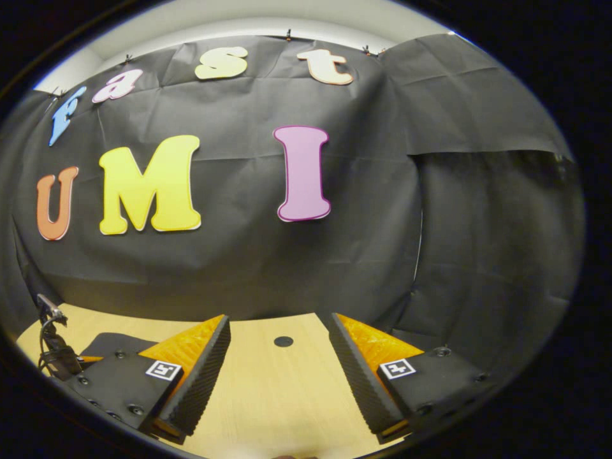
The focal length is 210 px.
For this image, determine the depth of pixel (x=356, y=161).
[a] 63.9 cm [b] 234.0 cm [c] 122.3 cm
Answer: a
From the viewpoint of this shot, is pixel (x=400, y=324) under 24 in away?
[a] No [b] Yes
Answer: a
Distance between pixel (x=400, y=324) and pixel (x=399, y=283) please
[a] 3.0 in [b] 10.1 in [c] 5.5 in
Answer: b
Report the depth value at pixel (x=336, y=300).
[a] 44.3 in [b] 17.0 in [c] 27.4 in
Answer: c
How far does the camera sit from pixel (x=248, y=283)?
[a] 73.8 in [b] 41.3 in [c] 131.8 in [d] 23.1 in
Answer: d
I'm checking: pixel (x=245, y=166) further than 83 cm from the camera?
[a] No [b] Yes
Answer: a
